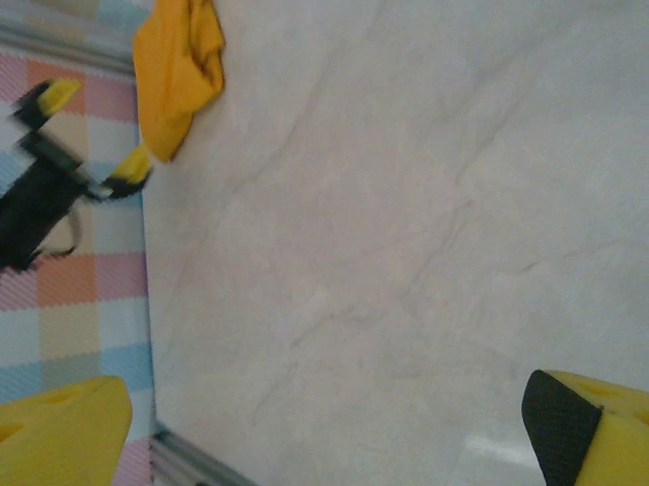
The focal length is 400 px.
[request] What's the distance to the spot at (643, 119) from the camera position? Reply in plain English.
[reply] About 19.1 centimetres from the camera.
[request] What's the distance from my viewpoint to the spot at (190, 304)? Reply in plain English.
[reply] Roughly 58.5 centimetres.
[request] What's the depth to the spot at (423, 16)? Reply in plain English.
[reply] That's 28.0 centimetres.
